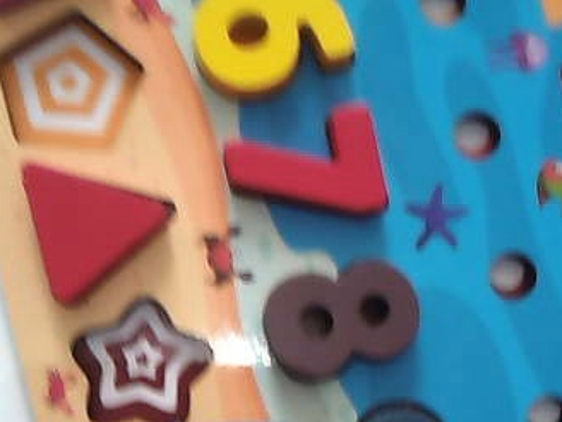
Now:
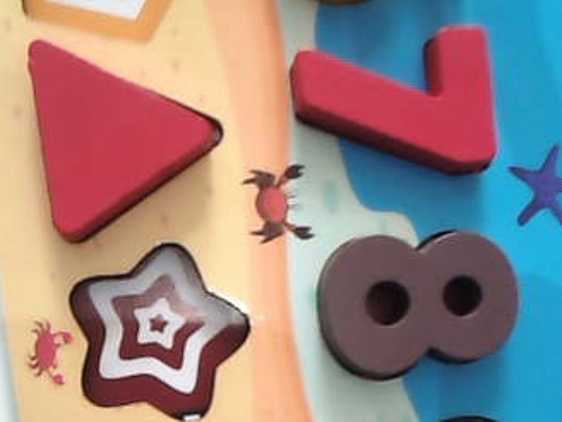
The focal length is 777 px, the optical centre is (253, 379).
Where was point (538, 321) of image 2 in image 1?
[442, 322]
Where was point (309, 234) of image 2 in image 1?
[251, 277]
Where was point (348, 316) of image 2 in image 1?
[287, 337]
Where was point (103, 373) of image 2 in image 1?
[103, 402]
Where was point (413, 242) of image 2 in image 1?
[333, 274]
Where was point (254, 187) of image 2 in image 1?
[204, 247]
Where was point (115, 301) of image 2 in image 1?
[107, 346]
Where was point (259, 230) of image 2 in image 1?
[212, 279]
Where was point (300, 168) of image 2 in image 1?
[239, 229]
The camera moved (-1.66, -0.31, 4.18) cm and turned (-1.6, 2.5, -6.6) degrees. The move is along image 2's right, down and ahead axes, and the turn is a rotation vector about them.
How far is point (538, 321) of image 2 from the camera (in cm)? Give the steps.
Match in image 1: (442, 322)
Lens distortion: small
Corrected for the turn = (442, 322) rotated by (1.6, -2.5, 6.6) degrees = (413, 321)
Shift in x = 413 - 538 = -125 px
Pixels from centre = 413 - 253 = 160 px
Depth = (focal length * move right - pixels from centre * move ahead) / shift = (777 * (-1.66) - 160 * 4.18) / (-125) = (-1289.82 - 668.8) / (-125) = -1958.62 / (-125) = 15.7 cm
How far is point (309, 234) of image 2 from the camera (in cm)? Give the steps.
Match in image 1: (251, 277)
Lens distortion: small
Corrected for the turn = (251, 277) rotated by (1.6, -2.5, 6.6) degrees = (230, 253)
Shift in x = 230 - 309 = -79 px
Pixels from centre = 230 - 253 = -23 px
Depth = (focal length * move right - pixels from centre * move ahead) / shift = (777 * (-1.66) - (-23) * 4.18) / (-79) = (-1289.82 - (-96.14)) / (-79) = -1193.68 / (-79) = 15.1 cm
